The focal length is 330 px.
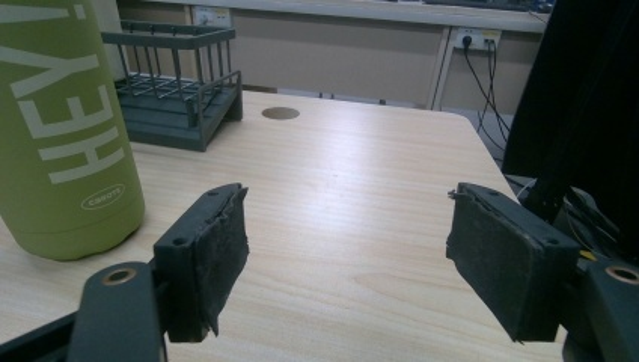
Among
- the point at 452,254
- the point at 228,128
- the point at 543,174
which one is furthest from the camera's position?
the point at 543,174

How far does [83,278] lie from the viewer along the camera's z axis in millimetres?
179

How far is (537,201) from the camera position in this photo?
4.328 ft

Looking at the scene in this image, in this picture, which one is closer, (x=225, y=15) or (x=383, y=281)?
(x=383, y=281)

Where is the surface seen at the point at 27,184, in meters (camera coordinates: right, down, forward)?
(-0.143, 0.002, 0.160)

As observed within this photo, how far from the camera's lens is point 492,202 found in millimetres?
85

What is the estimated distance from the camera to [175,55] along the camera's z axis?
303 mm

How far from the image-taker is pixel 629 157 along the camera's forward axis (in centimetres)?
107.5

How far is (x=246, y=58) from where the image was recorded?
5.250 feet

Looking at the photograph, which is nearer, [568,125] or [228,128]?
[228,128]

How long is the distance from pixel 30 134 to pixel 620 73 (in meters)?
1.39

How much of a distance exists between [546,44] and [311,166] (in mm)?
1231

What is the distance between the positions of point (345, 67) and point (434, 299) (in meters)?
1.48

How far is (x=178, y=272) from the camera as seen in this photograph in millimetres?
67

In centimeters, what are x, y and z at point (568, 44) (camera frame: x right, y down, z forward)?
(84.8, -46.3, 110.3)

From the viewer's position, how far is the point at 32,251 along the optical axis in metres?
0.18

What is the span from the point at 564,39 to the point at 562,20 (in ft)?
0.21
